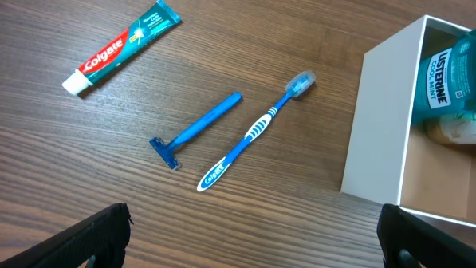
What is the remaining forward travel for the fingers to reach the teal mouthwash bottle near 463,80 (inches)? 5.2 in.
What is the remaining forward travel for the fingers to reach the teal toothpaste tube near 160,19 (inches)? 9.7 in.
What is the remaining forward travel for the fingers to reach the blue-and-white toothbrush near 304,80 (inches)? 8.9 in.
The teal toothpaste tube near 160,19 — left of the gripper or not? Yep.
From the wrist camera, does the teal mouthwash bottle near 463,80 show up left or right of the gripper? Right.
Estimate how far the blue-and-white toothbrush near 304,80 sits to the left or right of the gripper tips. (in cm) 5.7 cm to the right.
